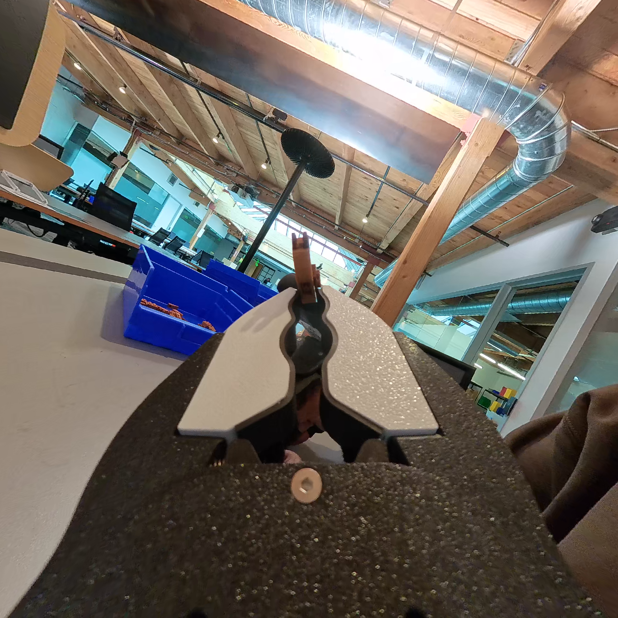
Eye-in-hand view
(1) How far from the camera would you say the tabletop located at 60,334 is in meters?
Solution: 0.28
(2) Say which is more distant from the camera: the point at 190,82 or the point at 126,573.
Solution: point at 190,82
(3) The point at 442,47 closer than 0.8 m to the lens? True or false?
Solution: false
